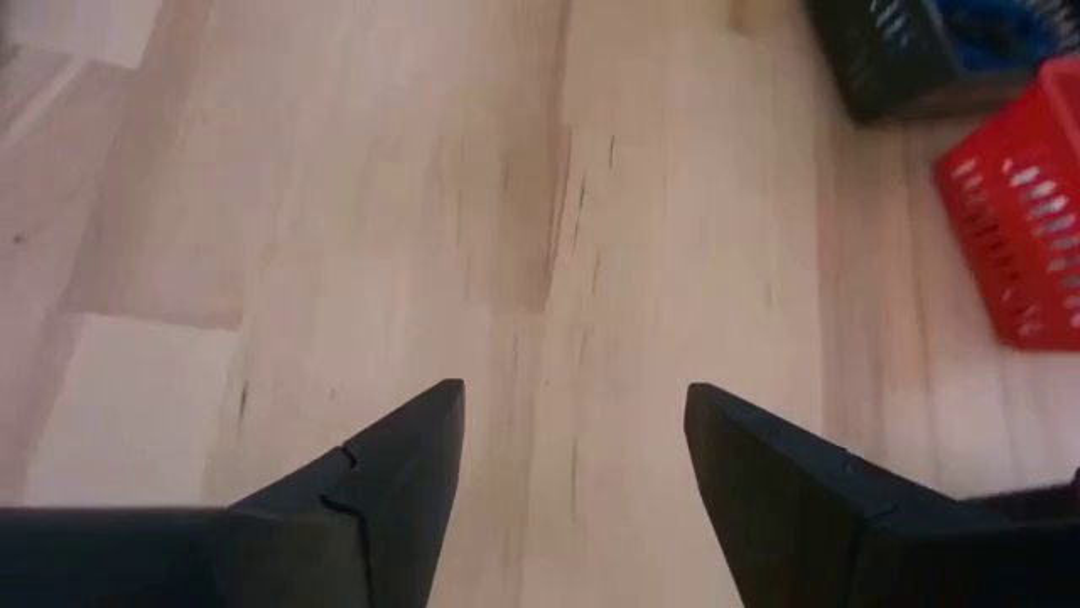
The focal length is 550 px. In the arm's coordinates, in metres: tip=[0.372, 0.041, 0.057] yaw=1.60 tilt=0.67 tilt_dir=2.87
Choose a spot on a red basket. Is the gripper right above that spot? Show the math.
Red basket: at (1006, 176)
Going straight down, the gripper lands at: (520, 424)
Offset right in the picture ≈ 0.189 m
Offset up in the picture ≈ 0.096 m
Picture right, in the arm's axes = (cos(yaw), sin(yaw)) = (cos(1.60), sin(1.60)) = (-0.029, 1.000)
Picture up, in the arm's axes = (-sin(yaw), cos(yaw)) = (-1.000, -0.029)
Move = offset right * picture right + offset up * picture up = 0.189 * (-0.029, 1.000) + 0.096 * (-1.000, -0.029) = (-0.101, 0.186) m
New position = tip + move = (0.372, 0.041) + (-0.101, 0.186) = (0.271, 0.227) m
Length of the move = sqrt((-0.101)^2 + 0.186^2) = 0.212 m
Lined up (within 0.02 m)? 0.212 >= 0.02, so no
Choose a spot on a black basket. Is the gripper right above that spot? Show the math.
Black basket: at (905, 78)
Going straight down, the gripper lands at: (520, 424)
Offset right in the picture ≈ 0.145 m
Offset up in the picture ≈ 0.131 m
Picture right, in the arm's axes = (cos(yaw), sin(yaw)) = (cos(1.60), sin(1.60)) = (-0.029, 1.000)
Picture up, in the arm's axes = (-sin(yaw), cos(yaw)) = (-1.000, -0.029)
Move = offset right * picture right + offset up * picture up = 0.145 * (-0.029, 1.000) + 0.131 * (-1.000, -0.029) = (-0.135, 0.141) m
New position = tip + move = (0.372, 0.041) + (-0.135, 0.141) = (0.237, 0.182) m
Length of the move = sqrt((-0.135)^2 + 0.141^2) = 0.195 m
Lined up (within 0.02 m)? 0.195 >= 0.02, so no
